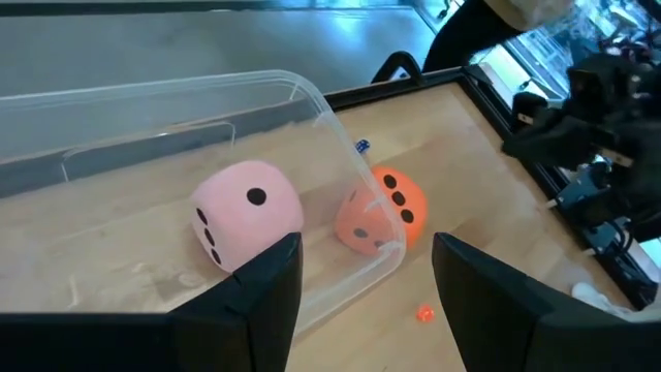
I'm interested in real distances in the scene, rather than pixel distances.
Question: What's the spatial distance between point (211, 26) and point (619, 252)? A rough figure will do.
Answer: 191 centimeters

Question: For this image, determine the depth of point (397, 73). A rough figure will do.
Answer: 64 centimeters

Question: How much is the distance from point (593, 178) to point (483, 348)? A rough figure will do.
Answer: 83 centimeters

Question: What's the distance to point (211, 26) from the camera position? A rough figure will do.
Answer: 176 centimeters

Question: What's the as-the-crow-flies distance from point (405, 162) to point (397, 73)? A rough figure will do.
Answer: 21 centimeters

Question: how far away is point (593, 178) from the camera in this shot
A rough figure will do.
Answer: 71 centimeters

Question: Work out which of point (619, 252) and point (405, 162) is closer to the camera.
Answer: point (405, 162)

